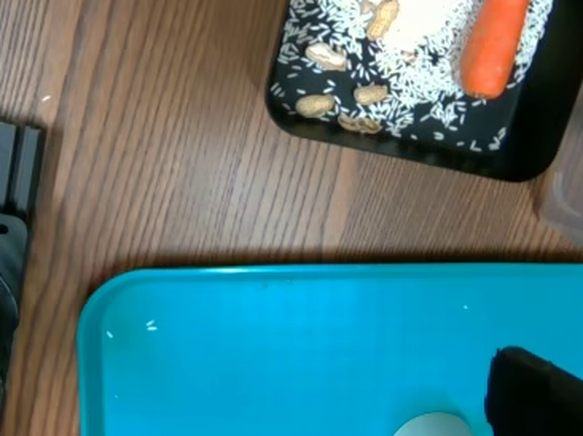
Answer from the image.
the black tray @ (534, 105) lateral offset from jaws (cm) = 19.0 to the right
forward TCP travel left to the black tray @ (534, 105) (cm) = 25.5
